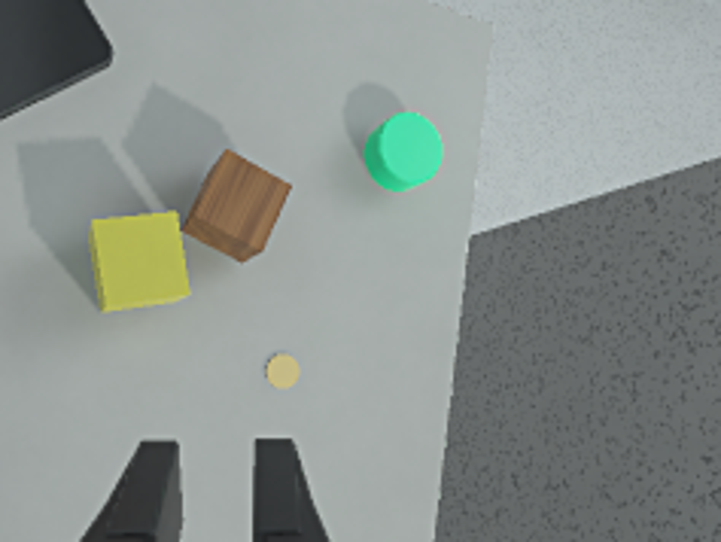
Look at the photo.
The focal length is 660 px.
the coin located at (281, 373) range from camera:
16.0 inches.
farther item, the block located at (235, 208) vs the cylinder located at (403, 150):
The cylinder.
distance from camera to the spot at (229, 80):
16.6 inches.
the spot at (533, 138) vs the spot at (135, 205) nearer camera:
The spot at (135, 205).
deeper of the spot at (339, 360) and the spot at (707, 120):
The spot at (707, 120).
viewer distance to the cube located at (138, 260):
13.2 inches.
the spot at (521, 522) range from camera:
33.7 inches.
